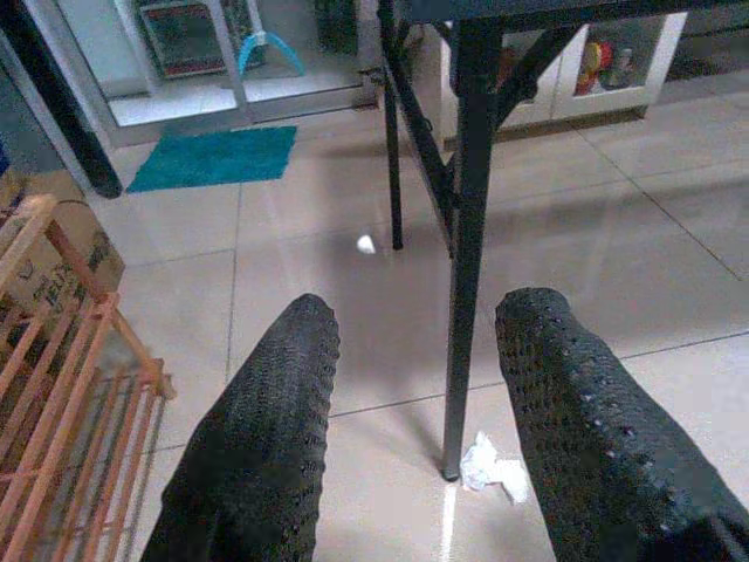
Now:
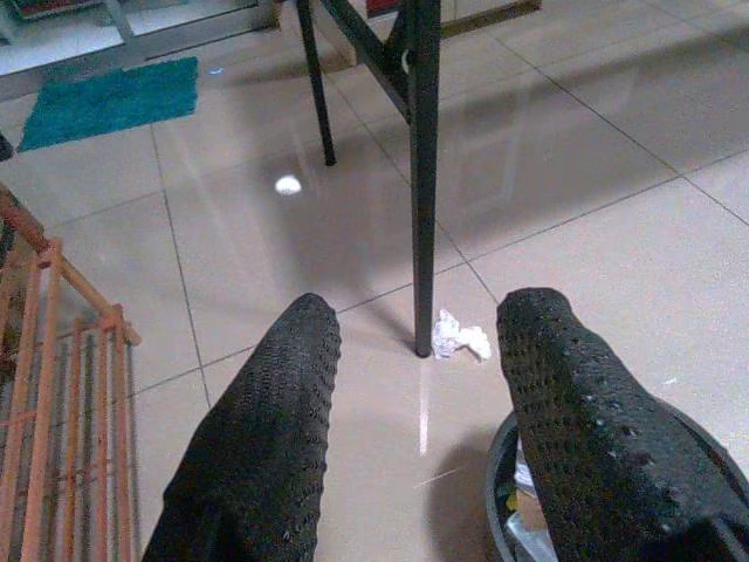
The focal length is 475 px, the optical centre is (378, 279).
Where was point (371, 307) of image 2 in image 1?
[406, 410]
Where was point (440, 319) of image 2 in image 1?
[476, 443]
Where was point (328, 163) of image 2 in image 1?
[395, 247]
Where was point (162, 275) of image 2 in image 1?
[212, 333]
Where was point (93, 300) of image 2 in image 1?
[136, 352]
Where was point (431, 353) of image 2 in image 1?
[458, 479]
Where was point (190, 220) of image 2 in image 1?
[251, 282]
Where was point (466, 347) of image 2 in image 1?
[499, 484]
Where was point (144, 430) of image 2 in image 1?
[153, 491]
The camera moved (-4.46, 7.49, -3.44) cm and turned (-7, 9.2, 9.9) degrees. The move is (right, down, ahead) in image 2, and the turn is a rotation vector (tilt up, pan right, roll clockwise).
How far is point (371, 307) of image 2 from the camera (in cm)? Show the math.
In image 1: (406, 410)
Lens distortion: small
Without the rotation = (406, 410) rotated by (7, -9.2, -9.9) degrees = (347, 349)
Shift in y = 349 − 307 = 42 px
Pixels from centre = 349 − 279 = 70 px
Depth = (focal length × move down − pixels from centre × move ahead) ÷ shift = (475 × 7.49 − 70 × (-3.44)) ÷ 42 = (3557.75 − (-240.8)) ÷ 42 = 3798.55 ÷ 42 = 90.4 cm
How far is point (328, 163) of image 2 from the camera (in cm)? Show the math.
In image 1: (395, 247)
Lens distortion: small
Without the rotation = (395, 247) rotated by (7, -9.2, -9.9) degrees = (307, 192)
Shift in y = 192 − 163 = 29 px
Pixels from centre = 192 − 279 = -87 px
Depth = (focal length × move down − pixels from centre × move ahead) ÷ shift = (475 × 7.49 − (-87) × (-3.44)) ÷ 29 = (3557.75 − 299.28) ÷ 29 = 3258.47 ÷ 29 = 112.4 cm
